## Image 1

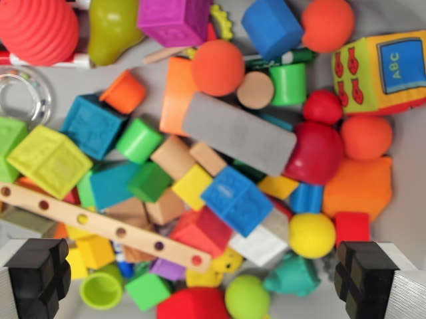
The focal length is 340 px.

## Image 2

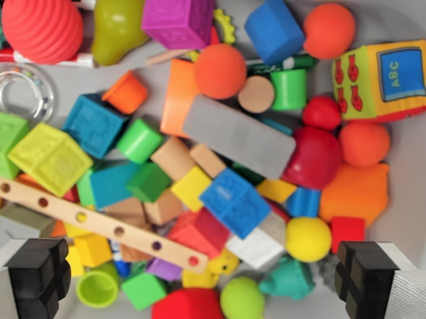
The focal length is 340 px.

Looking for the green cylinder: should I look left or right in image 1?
right
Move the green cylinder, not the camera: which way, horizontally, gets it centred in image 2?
left
